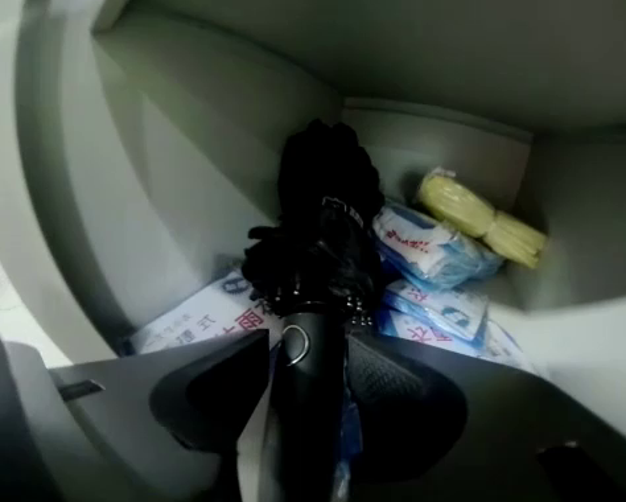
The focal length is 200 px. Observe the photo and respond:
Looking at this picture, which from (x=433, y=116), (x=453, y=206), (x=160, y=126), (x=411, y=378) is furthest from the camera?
(x=433, y=116)

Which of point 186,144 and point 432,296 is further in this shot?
point 432,296

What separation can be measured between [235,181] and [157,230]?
0.244 ft

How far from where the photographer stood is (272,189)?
20.3 cm

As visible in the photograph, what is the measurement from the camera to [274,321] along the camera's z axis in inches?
5.63

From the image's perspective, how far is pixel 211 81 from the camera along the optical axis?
4.01 inches

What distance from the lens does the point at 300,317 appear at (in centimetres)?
10.7

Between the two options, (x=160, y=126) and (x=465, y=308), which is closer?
(x=160, y=126)

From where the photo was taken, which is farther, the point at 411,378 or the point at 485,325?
the point at 485,325

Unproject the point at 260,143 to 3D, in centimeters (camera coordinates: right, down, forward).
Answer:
(-4.9, -9.8, 16.5)

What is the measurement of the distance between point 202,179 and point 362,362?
0.508 feet

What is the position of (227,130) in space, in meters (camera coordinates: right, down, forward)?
(-0.067, -0.093, 0.132)

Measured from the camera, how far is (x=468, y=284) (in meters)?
0.175

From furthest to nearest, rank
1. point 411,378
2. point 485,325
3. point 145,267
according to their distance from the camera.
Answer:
point 485,325 > point 145,267 > point 411,378

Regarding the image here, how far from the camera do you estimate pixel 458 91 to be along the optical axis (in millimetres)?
149

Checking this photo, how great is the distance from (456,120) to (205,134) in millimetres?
315

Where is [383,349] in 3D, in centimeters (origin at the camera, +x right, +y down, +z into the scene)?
(2.9, 4.2, 7.8)

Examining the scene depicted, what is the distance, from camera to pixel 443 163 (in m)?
0.243

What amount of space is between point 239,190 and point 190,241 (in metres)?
0.060

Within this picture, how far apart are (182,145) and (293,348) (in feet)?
0.468

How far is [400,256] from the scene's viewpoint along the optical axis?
0.146 m

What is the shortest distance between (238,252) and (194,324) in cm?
8.2

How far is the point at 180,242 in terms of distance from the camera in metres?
0.135
